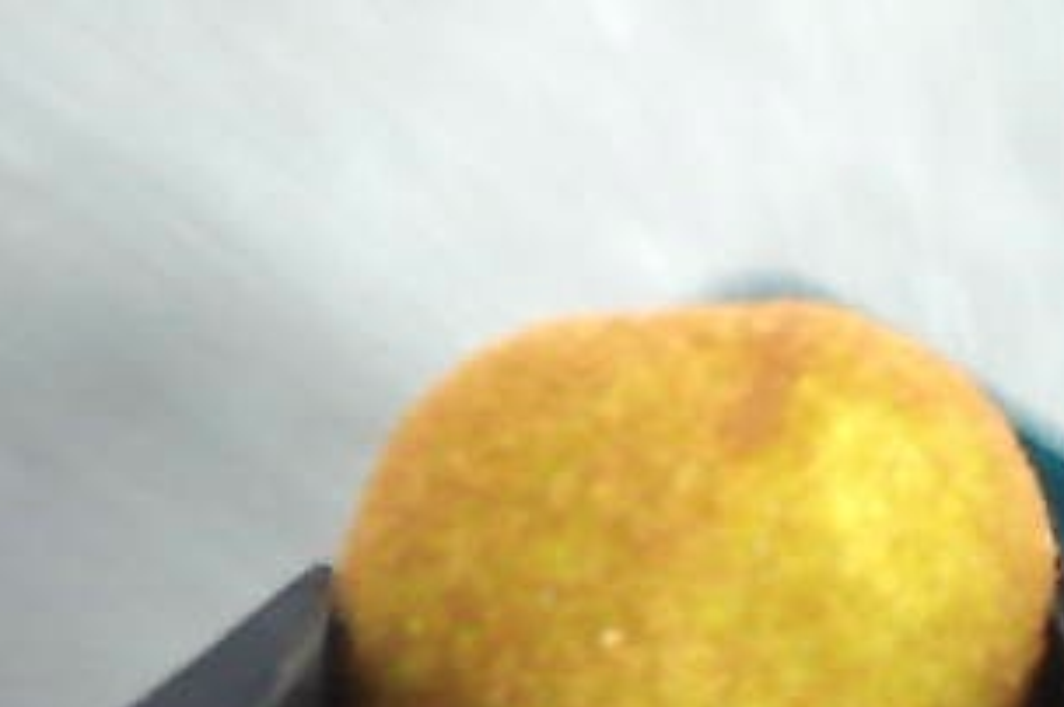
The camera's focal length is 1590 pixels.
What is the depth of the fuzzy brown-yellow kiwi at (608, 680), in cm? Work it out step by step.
Actual size ≈ 4.7 cm
Endpoints: (337, 680), (1034, 680)
Size in the image = 1034 - 337 = 697 px
Depth = focal length * actual size / size in the image = 1590 * 4.7 / 697 = 10.7 cm
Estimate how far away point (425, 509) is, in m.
0.11
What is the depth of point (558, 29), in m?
0.49
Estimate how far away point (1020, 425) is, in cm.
42.5
